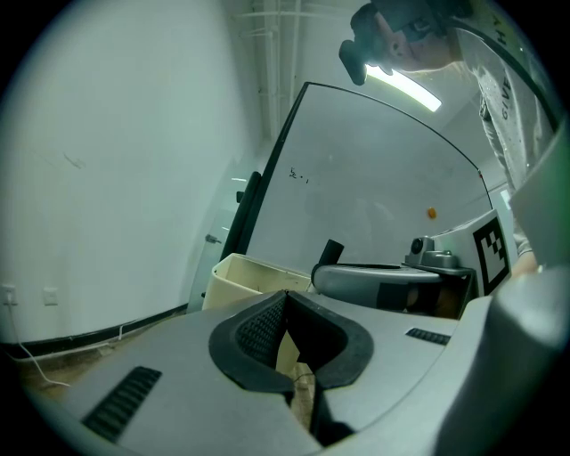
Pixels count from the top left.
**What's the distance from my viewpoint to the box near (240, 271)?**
0.185m

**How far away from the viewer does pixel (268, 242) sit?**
0.252m

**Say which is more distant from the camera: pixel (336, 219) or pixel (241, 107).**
pixel (241, 107)

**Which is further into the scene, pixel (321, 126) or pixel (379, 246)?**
pixel (321, 126)

